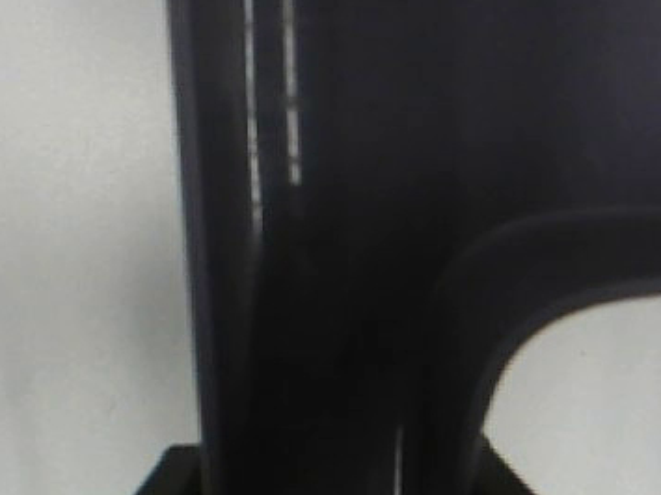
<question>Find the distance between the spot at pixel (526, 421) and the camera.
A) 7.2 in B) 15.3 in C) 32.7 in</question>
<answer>A</answer>
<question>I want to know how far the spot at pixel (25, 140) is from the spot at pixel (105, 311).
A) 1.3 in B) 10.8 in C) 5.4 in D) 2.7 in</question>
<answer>A</answer>
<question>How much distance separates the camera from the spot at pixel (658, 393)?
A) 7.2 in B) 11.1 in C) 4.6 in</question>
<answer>A</answer>
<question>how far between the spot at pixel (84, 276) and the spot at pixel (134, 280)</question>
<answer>0.4 in</answer>
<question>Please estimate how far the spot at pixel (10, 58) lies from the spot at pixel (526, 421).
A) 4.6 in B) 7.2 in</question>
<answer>A</answer>
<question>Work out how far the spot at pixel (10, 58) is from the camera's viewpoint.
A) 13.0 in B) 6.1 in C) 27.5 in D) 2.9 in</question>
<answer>B</answer>
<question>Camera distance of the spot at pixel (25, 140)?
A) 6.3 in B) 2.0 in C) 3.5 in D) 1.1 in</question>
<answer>A</answer>
